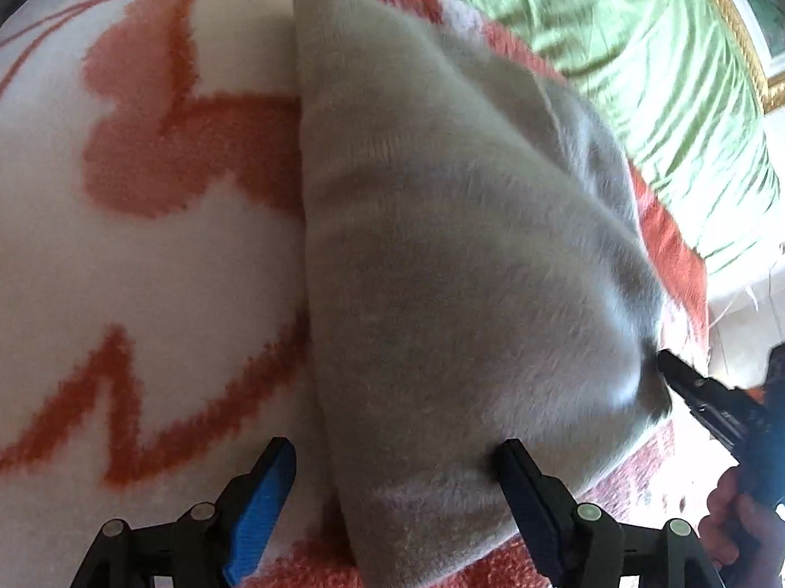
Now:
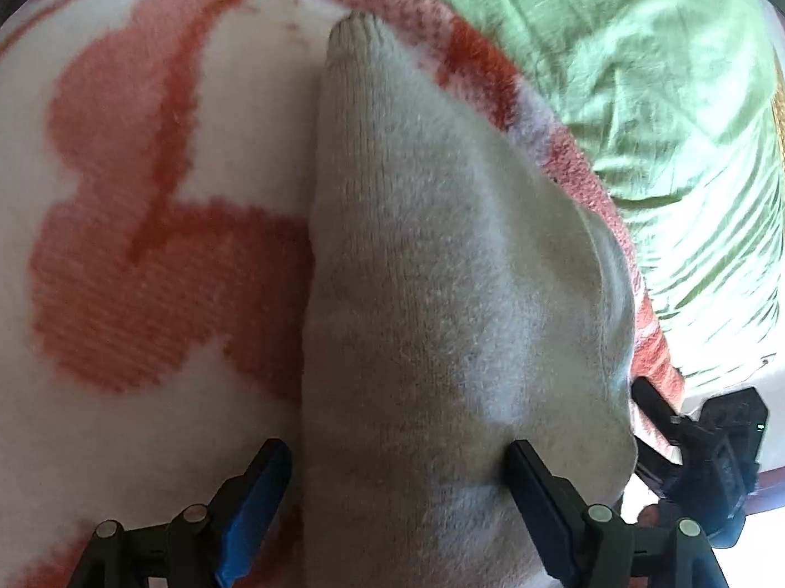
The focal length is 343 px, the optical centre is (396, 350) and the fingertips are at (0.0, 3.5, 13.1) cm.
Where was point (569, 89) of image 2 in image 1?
out of view
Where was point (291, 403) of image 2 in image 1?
[294, 219]
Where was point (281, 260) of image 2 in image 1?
[272, 118]
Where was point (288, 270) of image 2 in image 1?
[279, 123]
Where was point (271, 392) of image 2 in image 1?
[275, 206]
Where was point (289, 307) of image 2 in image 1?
[283, 145]
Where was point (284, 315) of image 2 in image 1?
[280, 150]
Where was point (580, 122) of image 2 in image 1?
[505, 13]
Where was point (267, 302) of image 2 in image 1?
[266, 145]
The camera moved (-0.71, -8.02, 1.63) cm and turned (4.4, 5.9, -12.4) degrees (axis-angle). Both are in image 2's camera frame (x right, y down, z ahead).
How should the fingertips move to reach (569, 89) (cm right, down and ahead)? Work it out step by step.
Match in image 1: out of view, so can't triangulate
Estimated depth: about 16.3 cm
Right of the camera: about 12.0 cm
Down from the camera: about -18.1 cm
Offset = (right, down, depth) - fingertips = (12.0, -18.1, 16.3) - (0.0, 3.5, 13.1) = (12.0, -21.6, 3.2) cm
Would closing now pinch that exact spot? no
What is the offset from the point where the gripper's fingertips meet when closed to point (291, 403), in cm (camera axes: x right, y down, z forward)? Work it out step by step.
Match in image 1: (294, 219)
Lens distortion: too large to triangulate
Estimated depth: about 12.0 cm
Right of the camera = (x - centre x) * depth / focal length = (291 - 396) * 12.0 / 343 = -3.7 cm
Down from the camera = (y - centre y) * depth / focal length = (403 - 350) * 12.0 / 343 = 1.9 cm
Offset = (right, down, depth) - fingertips = (-3.7, 1.9, 12.0) - (0.0, 3.5, 13.1) = (-3.7, -1.6, -1.1) cm
Would closing now pinch that exact spot? maybe
